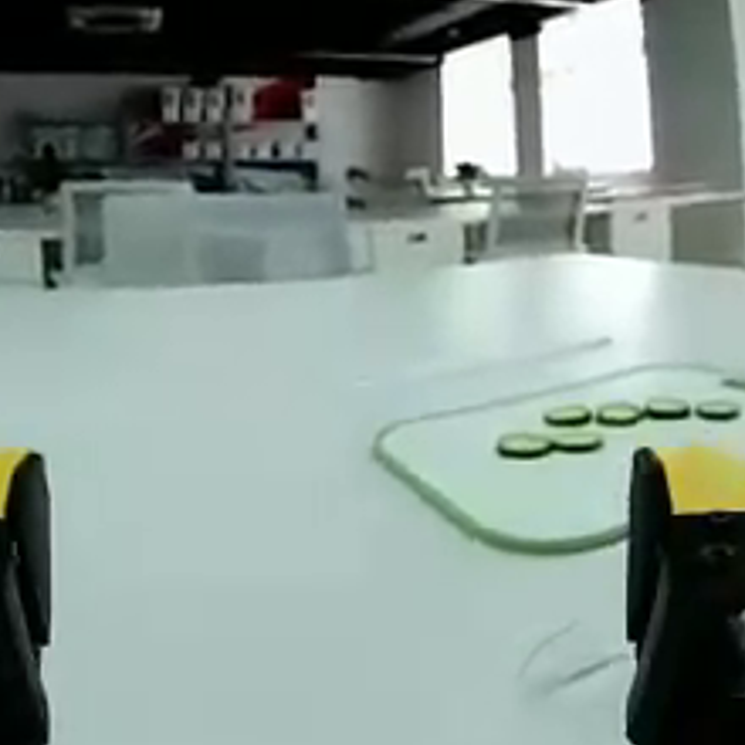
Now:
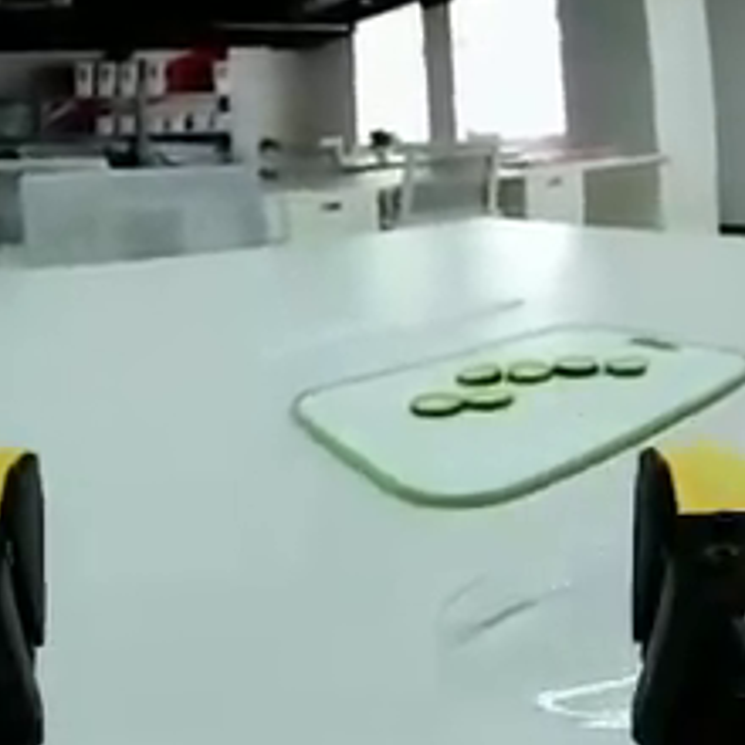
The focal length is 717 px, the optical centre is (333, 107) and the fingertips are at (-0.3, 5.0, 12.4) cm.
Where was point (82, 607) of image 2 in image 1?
[135, 635]
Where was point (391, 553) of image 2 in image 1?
[468, 596]
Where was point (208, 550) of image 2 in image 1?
[275, 586]
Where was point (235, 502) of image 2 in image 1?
[307, 538]
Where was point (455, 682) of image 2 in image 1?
[525, 730]
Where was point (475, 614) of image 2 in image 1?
[559, 668]
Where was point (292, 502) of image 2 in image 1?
[366, 538]
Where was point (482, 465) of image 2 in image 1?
[569, 510]
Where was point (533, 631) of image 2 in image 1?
[614, 686]
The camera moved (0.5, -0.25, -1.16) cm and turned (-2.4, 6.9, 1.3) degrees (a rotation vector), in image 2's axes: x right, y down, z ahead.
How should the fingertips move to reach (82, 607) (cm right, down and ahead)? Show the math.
Same point in image 1: (135, 635)
Lens distortion: too large to triangulate
Depth by eye ≈ 21.8 cm
Right of the camera ≈ -9.8 cm
Down from the camera ≈ 19.6 cm
Offset = (right, down, depth) - fingertips = (-9.8, 19.6, 21.8) - (-0.3, 5.0, 12.4) = (-9.5, 14.6, 9.4) cm
Between the fingers? no
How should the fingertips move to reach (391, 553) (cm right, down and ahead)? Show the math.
Same point in image 1: (468, 596)
Lens distortion: too large to triangulate
Depth by eye ≈ 26.4 cm
Right of the camera ≈ 2.5 cm
Down from the camera ≈ 19.2 cm
Offset = (right, down, depth) - fingertips = (2.5, 19.2, 26.4) - (-0.3, 5.0, 12.4) = (2.8, 14.2, 14.0) cm
Between the fingers? no
